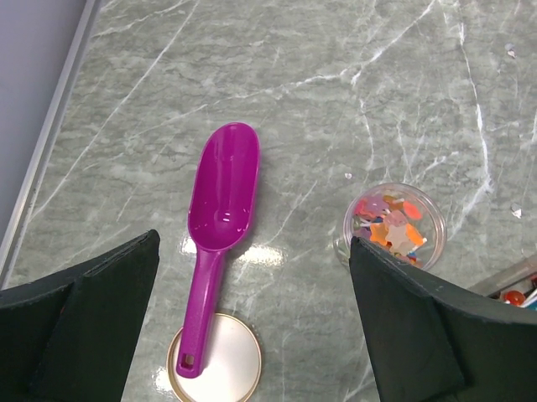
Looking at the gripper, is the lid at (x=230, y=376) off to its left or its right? left
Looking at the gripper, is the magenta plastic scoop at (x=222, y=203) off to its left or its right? left
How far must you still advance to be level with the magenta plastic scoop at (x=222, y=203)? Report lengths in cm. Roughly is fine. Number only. 12
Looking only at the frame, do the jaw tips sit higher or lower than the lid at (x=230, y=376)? higher
